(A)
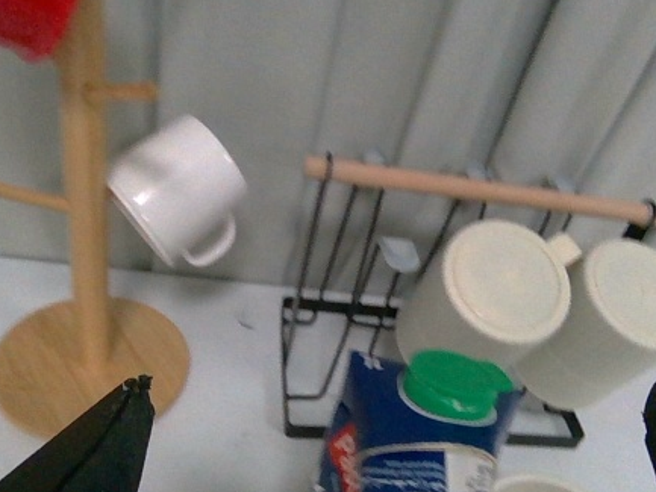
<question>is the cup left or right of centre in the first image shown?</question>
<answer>left</answer>
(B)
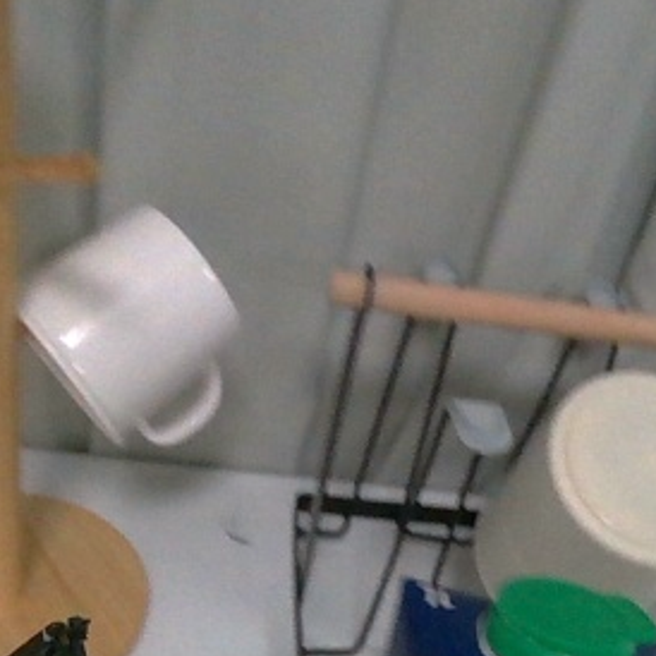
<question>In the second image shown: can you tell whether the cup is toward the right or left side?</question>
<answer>left</answer>
